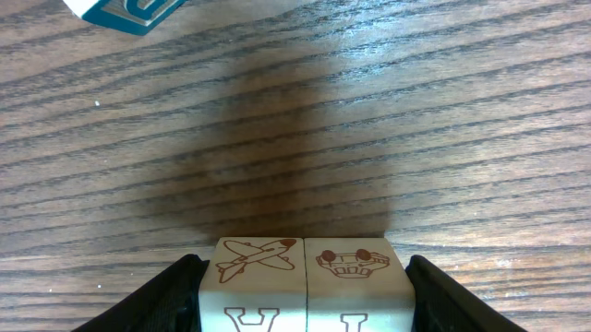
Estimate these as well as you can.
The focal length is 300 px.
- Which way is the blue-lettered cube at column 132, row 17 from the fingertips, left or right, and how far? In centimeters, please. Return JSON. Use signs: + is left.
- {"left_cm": 4.1}
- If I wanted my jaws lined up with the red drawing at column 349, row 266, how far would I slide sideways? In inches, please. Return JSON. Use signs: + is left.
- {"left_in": -0.7}
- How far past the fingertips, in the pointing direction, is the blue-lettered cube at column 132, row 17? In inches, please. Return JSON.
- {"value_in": 0.6}
